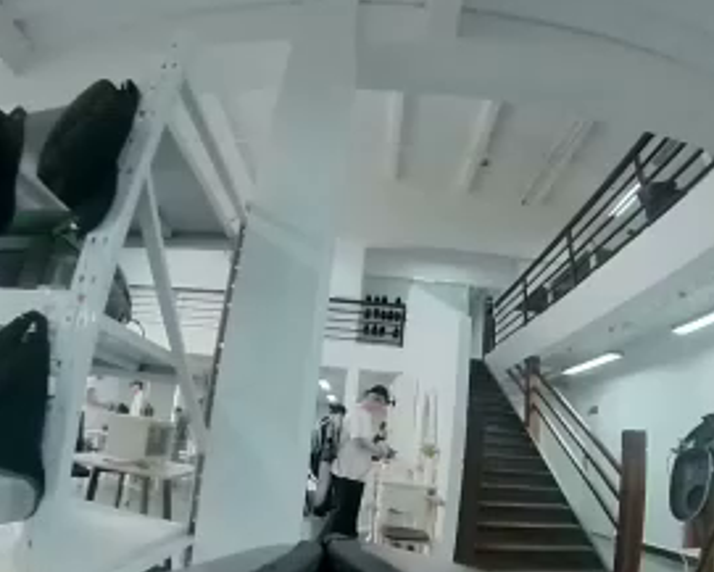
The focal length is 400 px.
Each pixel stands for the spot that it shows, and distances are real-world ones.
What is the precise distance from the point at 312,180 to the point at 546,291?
490.2 cm

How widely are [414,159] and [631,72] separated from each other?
17.923 feet

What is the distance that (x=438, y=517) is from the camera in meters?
2.53

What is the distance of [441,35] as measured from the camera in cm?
131.8

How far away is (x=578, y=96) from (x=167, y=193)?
150.2cm

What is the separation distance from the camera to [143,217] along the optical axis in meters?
0.61

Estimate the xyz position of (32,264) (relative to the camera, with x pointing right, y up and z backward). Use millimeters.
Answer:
(-612, 55, -616)

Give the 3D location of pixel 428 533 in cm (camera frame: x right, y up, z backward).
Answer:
(55.3, -182.6, -256.9)

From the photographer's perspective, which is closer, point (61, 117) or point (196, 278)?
point (61, 117)

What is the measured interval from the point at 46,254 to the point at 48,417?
37.7 cm

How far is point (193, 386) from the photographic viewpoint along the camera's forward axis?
0.80 meters

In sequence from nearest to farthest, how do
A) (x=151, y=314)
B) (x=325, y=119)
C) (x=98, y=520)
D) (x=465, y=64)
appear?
(x=98, y=520) → (x=325, y=119) → (x=465, y=64) → (x=151, y=314)

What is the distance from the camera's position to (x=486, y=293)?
24.168ft

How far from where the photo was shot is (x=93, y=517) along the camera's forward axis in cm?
79.3

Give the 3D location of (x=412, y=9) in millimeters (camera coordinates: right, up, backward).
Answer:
(221, 1070, -1383)

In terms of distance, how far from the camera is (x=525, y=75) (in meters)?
1.37

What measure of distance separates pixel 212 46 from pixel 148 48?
30.7cm

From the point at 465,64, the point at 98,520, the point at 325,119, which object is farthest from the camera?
the point at 465,64

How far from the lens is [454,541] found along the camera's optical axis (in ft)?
7.94

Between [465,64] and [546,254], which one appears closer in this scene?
[465,64]

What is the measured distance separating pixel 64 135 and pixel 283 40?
1107 millimetres

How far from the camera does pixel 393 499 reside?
283.2 cm

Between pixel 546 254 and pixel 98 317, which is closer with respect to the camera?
pixel 98 317
